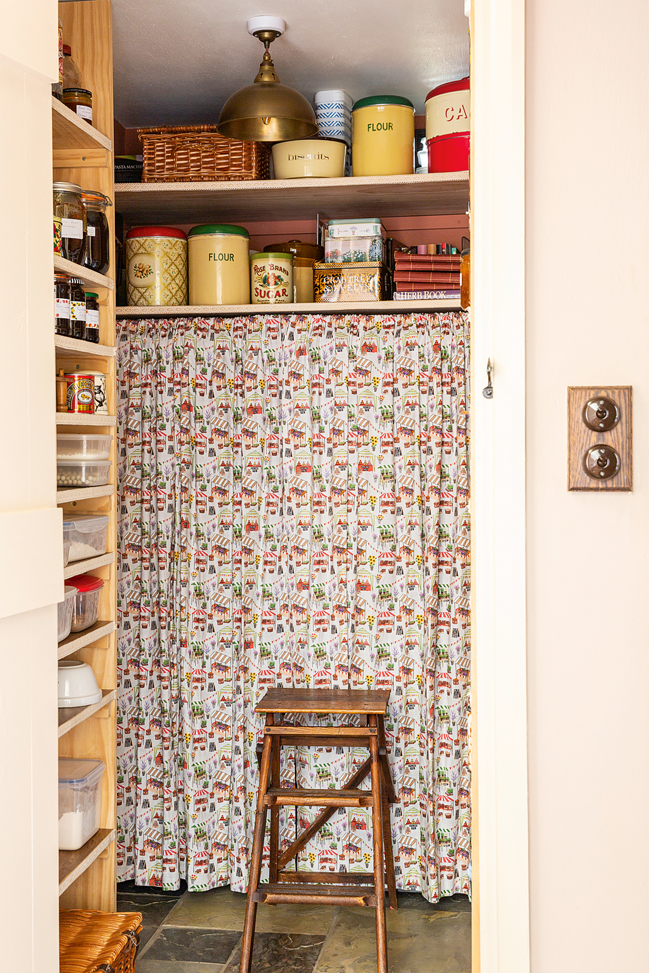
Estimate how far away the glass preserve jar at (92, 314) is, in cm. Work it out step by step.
Endpoints: (92, 292), (92, 342)
Actual size ≈ 13.2 cm
Size in the image = 342 − 292 = 50 px
Focal length ≈ 840 px
Depth = focal length × actual size ÷ size in the image = 840 × 13.2 ÷ 50 = 221.8 cm
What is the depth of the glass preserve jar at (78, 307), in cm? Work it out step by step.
Endpoints: (78, 277), (78, 339)
Actual size ≈ 15.5 cm
Size in the image = 339 − 277 = 62 px
Depth = focal length × actual size ÷ size in the image = 840 × 15.5 ÷ 62 = 210.0 cm
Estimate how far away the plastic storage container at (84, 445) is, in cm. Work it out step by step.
Endpoints: (56, 447), (110, 447)
Actual size ≈ 14.1 cm
Size in the image = 110 − 56 = 54 px
Depth = focal length × actual size ÷ size in the image = 840 × 14.1 ÷ 54 = 219.3 cm
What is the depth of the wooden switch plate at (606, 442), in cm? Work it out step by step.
Endpoints: (600, 386), (600, 490)
Actual size ≈ 13.0 cm
Size in the image = 490 − 386 = 104 px
Depth = focal length × actual size ÷ size in the image = 840 × 13.0 ÷ 104 = 105.0 cm
